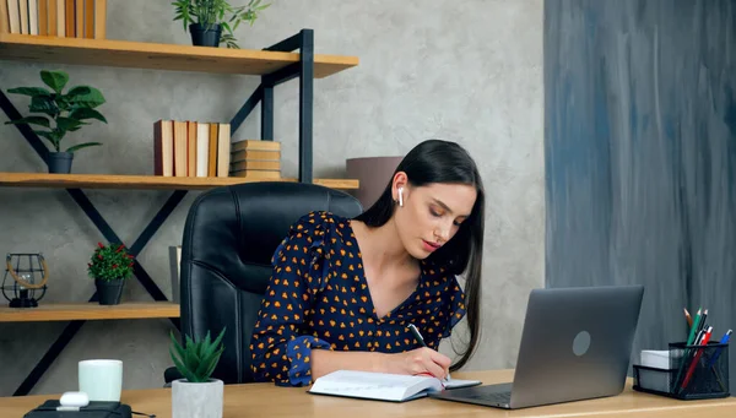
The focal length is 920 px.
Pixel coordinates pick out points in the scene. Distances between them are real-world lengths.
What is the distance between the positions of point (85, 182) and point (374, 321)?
4.49 feet

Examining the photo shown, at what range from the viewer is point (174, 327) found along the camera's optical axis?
3311 mm

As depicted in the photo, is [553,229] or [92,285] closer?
[92,285]

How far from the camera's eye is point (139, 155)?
128 inches

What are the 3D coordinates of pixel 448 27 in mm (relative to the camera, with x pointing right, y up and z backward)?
(319, 721, -3662)

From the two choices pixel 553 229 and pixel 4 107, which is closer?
pixel 4 107

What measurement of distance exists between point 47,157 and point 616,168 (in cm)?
226

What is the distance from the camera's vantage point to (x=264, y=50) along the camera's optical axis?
3059mm

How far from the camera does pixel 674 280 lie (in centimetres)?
389

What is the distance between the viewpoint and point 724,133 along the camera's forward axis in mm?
3895

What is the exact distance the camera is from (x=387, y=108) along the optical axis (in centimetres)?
357

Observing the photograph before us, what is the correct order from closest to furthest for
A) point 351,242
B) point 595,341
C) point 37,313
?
point 595,341, point 351,242, point 37,313

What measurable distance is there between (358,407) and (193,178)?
171cm

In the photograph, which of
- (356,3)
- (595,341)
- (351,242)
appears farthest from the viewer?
(356,3)

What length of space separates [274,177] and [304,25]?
689 mm

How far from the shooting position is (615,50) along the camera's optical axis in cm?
385

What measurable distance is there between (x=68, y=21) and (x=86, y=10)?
67 millimetres

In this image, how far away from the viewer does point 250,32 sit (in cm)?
337

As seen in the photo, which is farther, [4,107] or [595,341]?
[4,107]

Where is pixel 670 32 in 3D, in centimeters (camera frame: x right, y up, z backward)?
(128, 75, -389)

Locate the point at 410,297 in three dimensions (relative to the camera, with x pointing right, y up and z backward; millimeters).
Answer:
(90, -188, -1961)

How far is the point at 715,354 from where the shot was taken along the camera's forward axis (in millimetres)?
1565

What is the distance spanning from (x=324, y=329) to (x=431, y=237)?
30 cm
